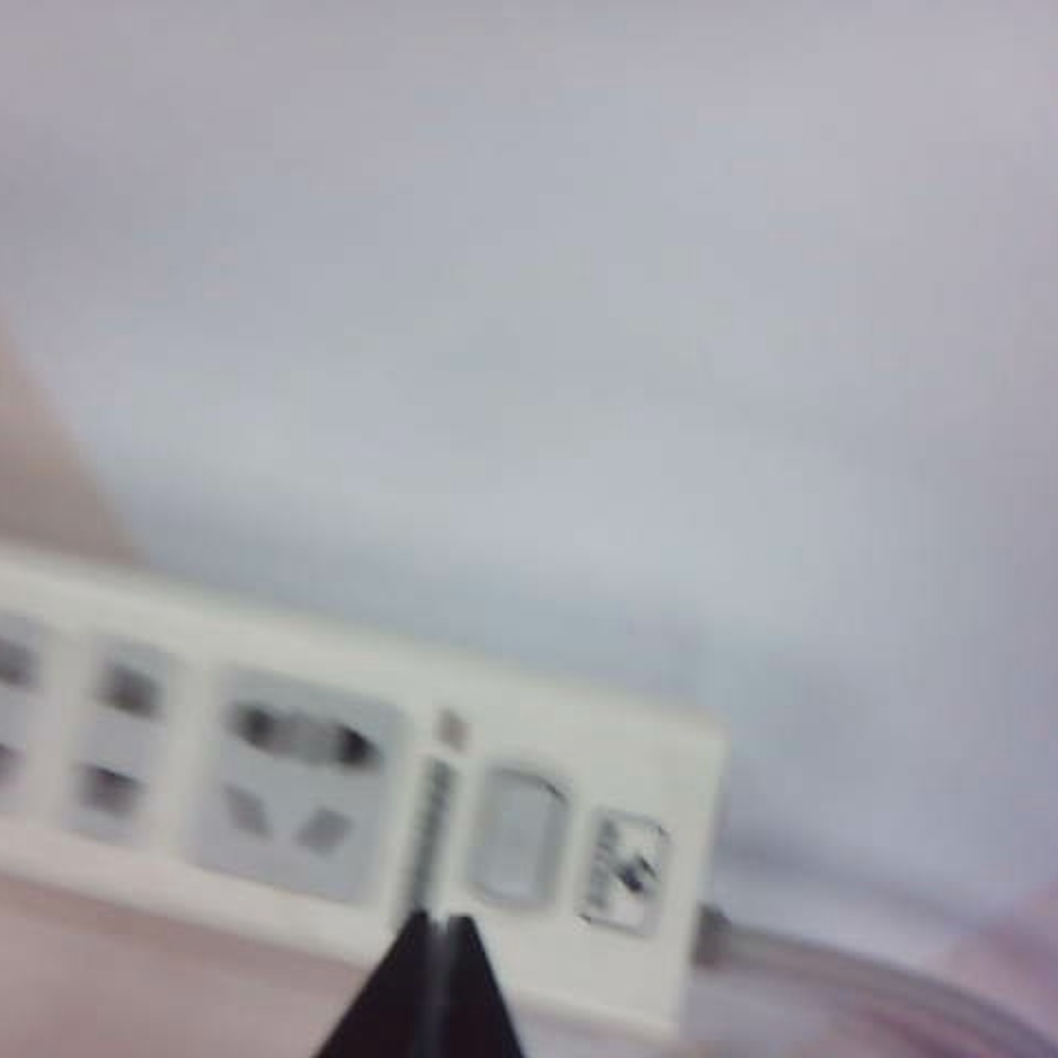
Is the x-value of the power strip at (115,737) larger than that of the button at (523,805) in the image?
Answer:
no
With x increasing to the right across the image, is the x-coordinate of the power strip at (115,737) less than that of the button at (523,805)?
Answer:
yes
